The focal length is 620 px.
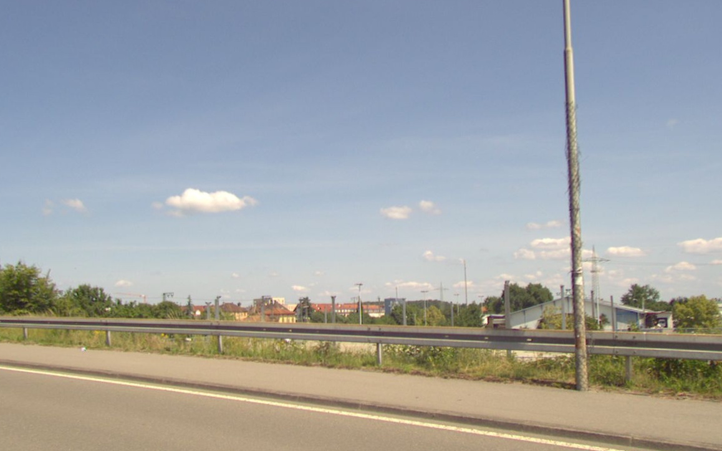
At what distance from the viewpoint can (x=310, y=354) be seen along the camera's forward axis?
12.0 metres

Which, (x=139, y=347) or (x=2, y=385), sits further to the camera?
(x=139, y=347)

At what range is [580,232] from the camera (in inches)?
330

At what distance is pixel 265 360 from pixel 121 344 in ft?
17.5

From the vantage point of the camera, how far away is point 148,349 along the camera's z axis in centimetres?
1444

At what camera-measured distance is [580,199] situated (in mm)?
8429

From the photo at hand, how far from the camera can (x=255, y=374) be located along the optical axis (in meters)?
10.4

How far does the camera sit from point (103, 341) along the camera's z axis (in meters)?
15.5

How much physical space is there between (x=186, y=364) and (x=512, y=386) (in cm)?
649

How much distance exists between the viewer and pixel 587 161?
28.1 ft

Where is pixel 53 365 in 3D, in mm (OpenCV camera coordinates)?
(-6109, 2715, 11920)

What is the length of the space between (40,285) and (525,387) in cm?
1953

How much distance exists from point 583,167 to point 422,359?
429cm

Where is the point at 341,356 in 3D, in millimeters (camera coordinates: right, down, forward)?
(-363, 2389, 11506)

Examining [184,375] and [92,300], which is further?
[92,300]

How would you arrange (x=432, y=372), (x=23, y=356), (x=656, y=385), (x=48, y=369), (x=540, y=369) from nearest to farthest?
(x=656, y=385) < (x=540, y=369) < (x=432, y=372) < (x=48, y=369) < (x=23, y=356)

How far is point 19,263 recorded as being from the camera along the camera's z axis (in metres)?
21.4

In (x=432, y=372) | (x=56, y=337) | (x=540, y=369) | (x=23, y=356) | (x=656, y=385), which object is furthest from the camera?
(x=56, y=337)

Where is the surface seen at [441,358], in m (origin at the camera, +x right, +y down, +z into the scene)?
(1.41, 2.29, 10.92)

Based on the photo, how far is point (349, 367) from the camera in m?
10.7

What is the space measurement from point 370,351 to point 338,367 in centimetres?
92

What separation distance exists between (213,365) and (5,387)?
3.60 meters
